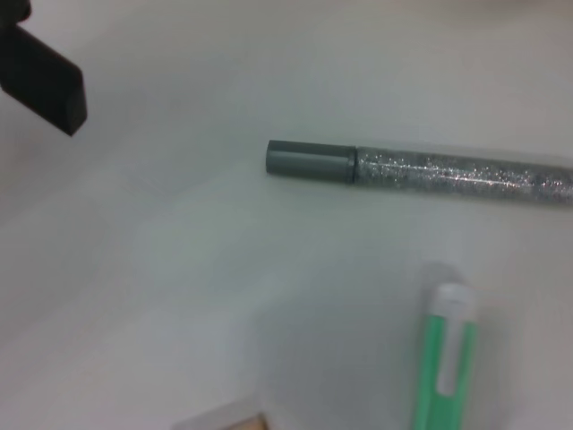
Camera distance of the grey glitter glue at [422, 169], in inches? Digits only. 7.5
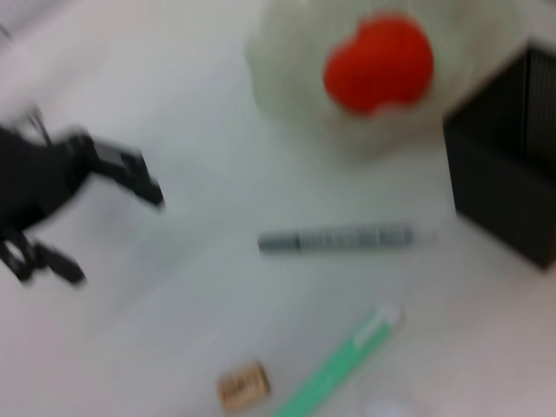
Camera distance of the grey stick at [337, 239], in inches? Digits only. 15.7
